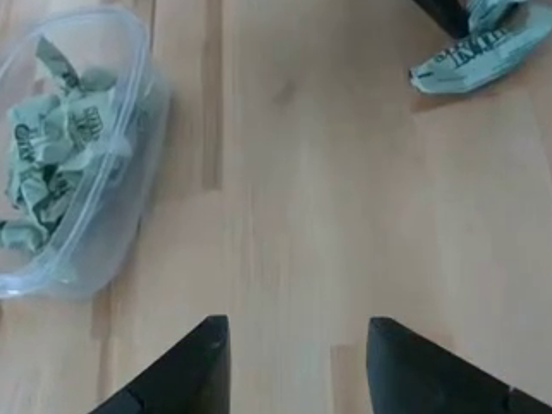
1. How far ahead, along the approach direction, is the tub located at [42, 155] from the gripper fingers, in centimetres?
14.7 cm
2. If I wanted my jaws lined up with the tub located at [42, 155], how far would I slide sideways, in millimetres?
102 mm left
